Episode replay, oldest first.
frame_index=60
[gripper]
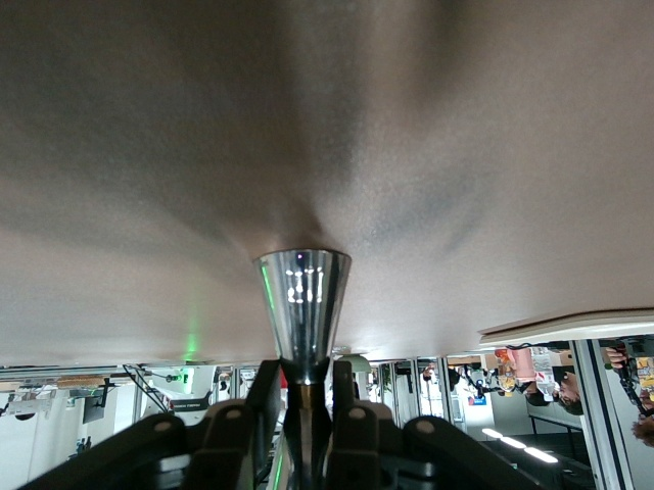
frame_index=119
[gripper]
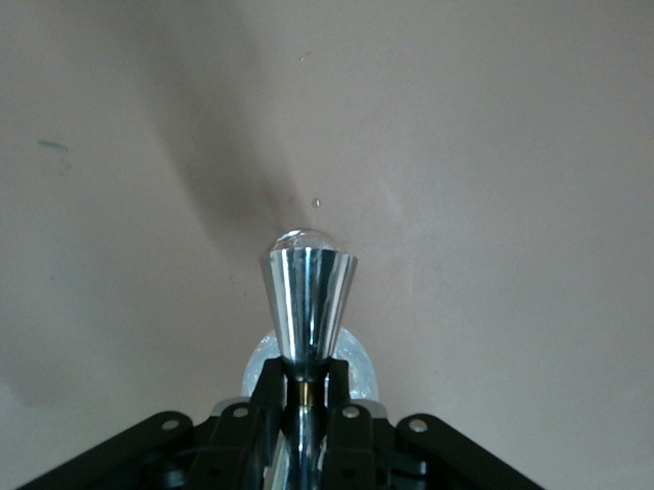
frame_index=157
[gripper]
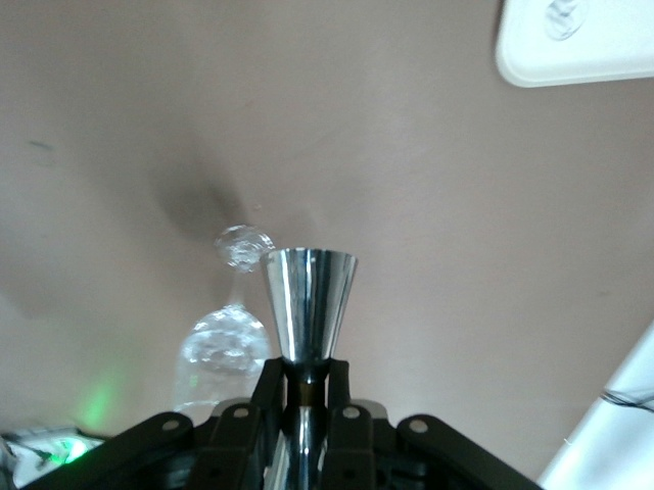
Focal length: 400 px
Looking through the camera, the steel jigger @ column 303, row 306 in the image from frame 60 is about 14.3 cm away.
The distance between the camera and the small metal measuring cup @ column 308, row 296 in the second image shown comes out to 14.4 cm.
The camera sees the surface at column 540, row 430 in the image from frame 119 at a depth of 47.9 cm.
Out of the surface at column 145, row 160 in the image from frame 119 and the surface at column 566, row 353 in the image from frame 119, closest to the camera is the surface at column 145, row 160 in the image from frame 119.
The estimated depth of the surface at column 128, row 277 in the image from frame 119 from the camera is 34.5 cm.
